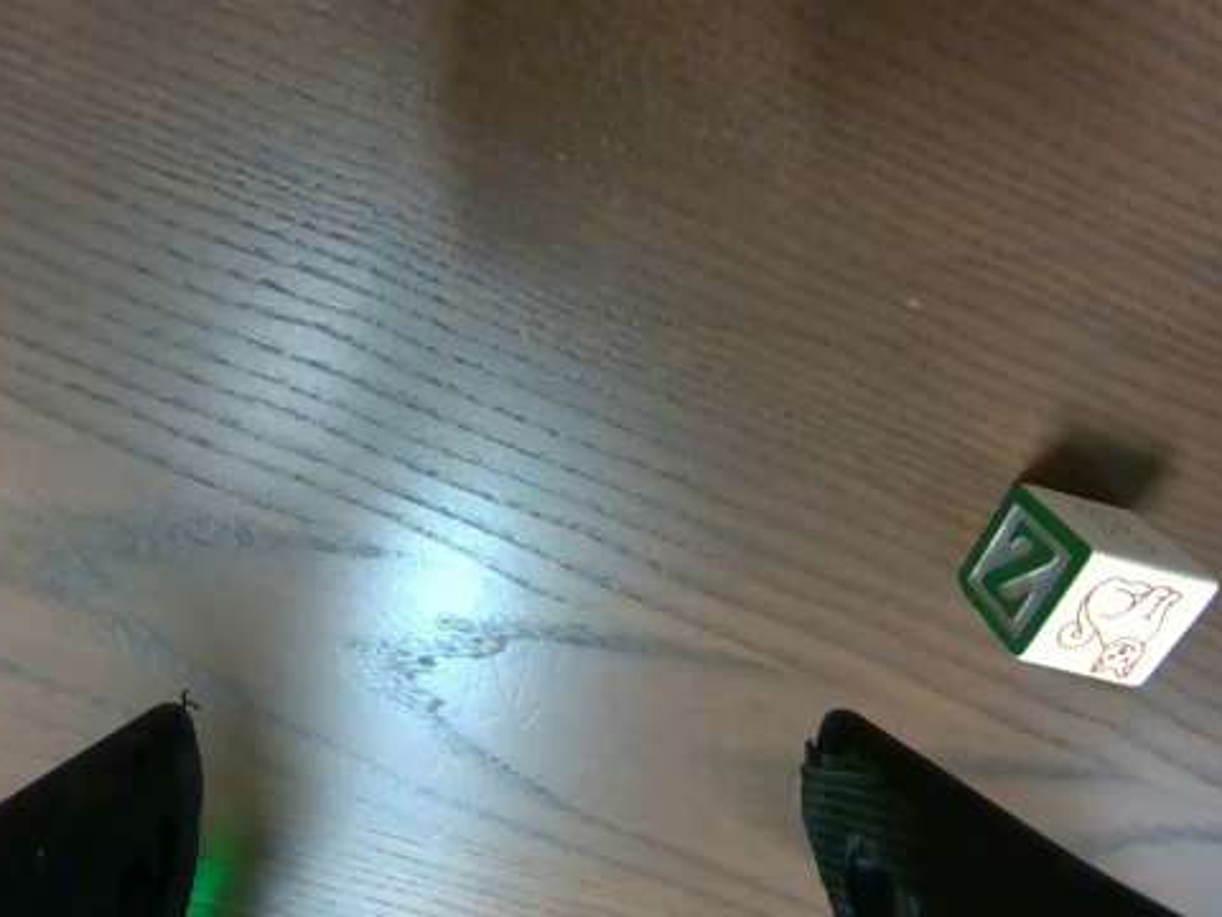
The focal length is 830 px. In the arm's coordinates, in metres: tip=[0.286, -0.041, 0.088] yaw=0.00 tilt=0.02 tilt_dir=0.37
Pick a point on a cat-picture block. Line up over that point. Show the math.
Cat-picture block: pixel (1090, 594)
Where the gripper would land: (495, 415)
Offset right in the picture ≈ 0.123 m
Offset up in the picture ≈ -0.025 m
Picture right, in the arm's axes = (cos(yaw), sin(yaw)) = (cos(0.00), sin(0.00)) = (1.000, 0.000)
Picture up, in the arm's axes = (-sin(yaw), cos(yaw)) = (0.000, 1.000)
Move = offset right * picture right + offset up * picture up = 0.123 * (1.000, 0.000) + (-0.025) * (0.000, 1.000) = (0.123, -0.025) m
Target = tip + move = (0.286, -0.041) + (0.123, -0.025) = (0.409, -0.066) m
Distance to move = sqrt(0.123^2 + (-0.025)^2) = 0.126 m
Lined up already (within 0.02 m)? 0.126 >= 0.02, so no
